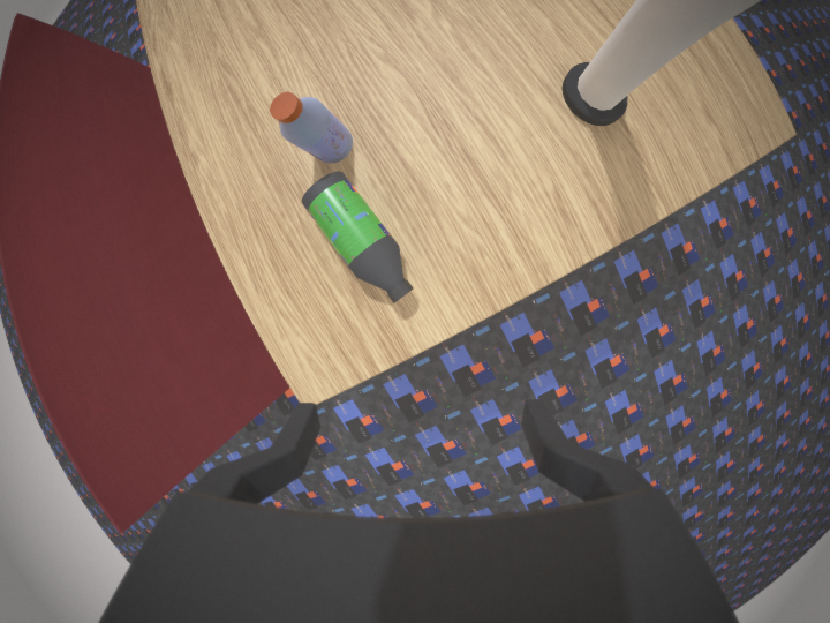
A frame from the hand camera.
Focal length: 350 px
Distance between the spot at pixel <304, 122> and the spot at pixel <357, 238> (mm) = 137
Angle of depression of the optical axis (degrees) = 78
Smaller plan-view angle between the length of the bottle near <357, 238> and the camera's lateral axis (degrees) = 53
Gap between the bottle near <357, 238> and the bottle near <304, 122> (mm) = 27
